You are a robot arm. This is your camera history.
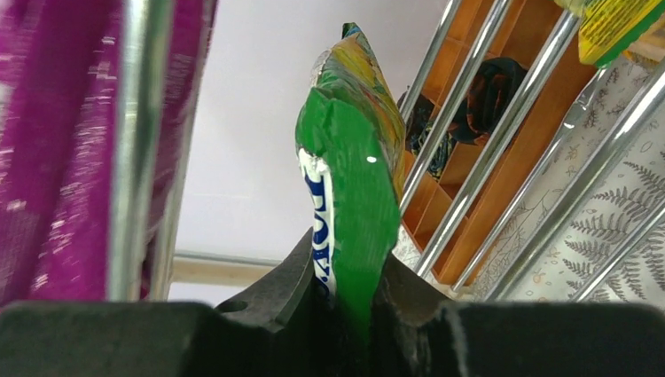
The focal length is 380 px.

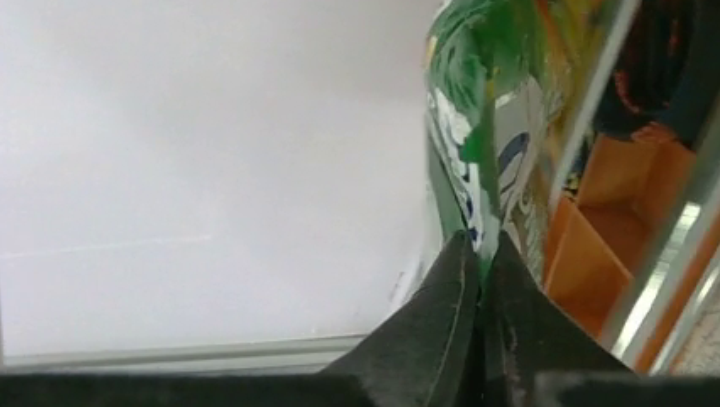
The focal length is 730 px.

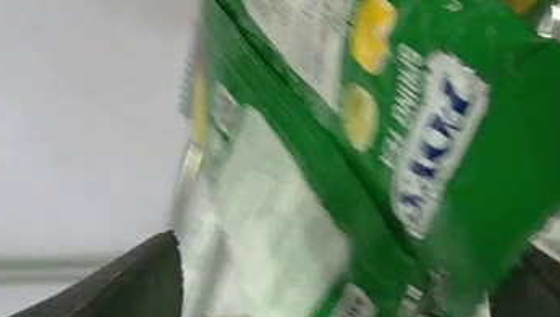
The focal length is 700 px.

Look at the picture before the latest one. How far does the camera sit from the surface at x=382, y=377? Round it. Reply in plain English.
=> I'd estimate 3 inches.
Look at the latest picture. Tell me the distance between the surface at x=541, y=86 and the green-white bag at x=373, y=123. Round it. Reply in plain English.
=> I'd say 2 inches.
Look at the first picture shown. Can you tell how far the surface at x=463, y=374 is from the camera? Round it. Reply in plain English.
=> Depth: 1 inch.
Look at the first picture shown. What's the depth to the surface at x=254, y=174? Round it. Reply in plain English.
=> Roughly 30 inches.
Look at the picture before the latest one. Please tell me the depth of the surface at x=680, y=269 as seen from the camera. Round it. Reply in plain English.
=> That's 15 inches.
